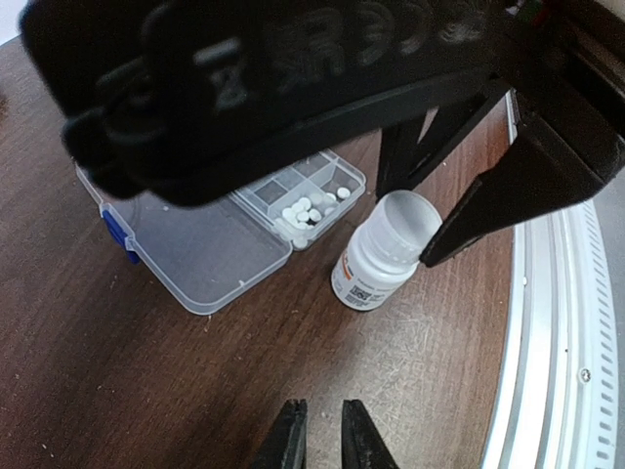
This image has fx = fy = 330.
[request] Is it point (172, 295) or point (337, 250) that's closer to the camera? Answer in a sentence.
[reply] Point (172, 295) is in front.
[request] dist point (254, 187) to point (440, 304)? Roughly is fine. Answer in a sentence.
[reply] That's roughly 131 millimeters.
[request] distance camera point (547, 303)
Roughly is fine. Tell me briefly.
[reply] 199 millimeters.
